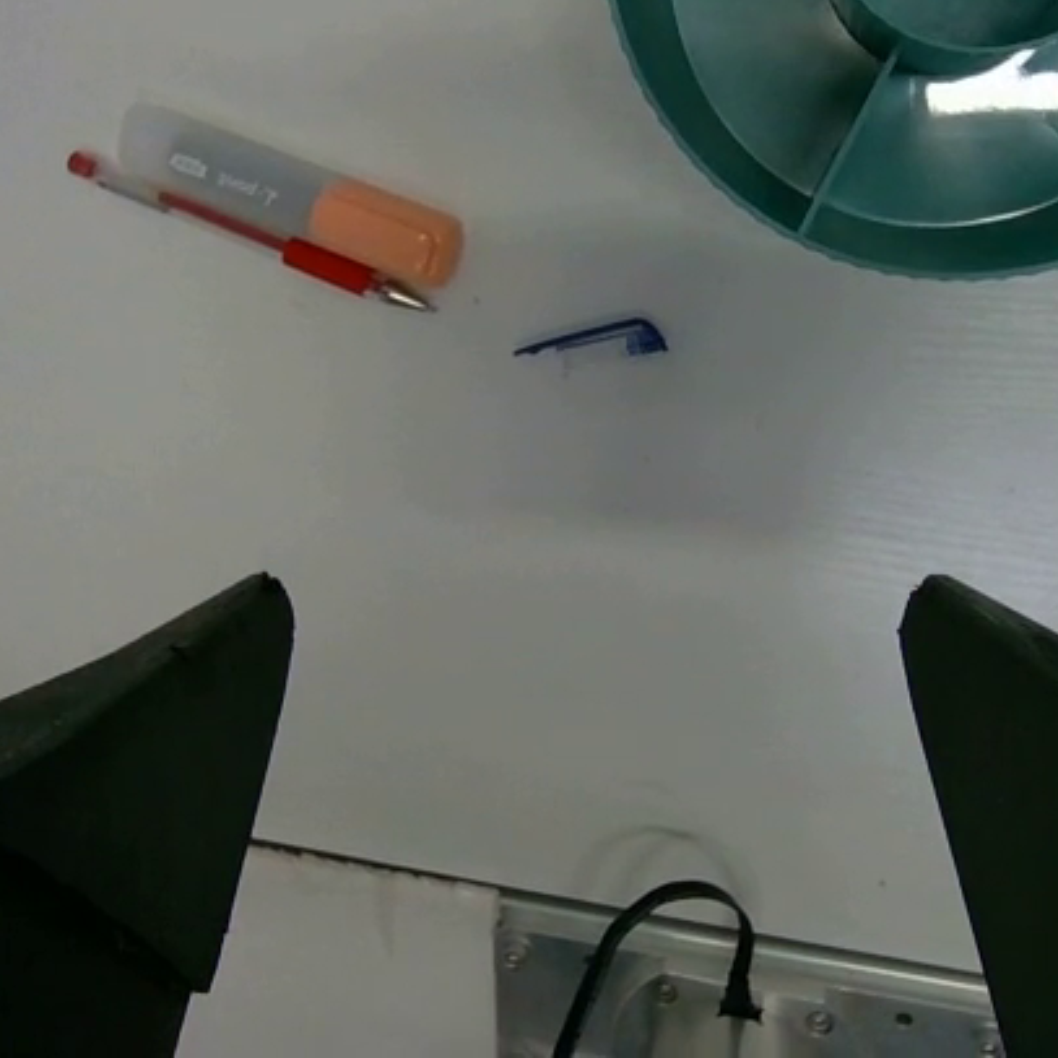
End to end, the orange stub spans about 4.9 centimeters.
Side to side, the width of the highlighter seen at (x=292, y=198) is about 2.6 centimeters.
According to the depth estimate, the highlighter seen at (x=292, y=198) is 33.6 centimeters from the camera.
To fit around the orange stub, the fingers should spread 2.3 centimeters.
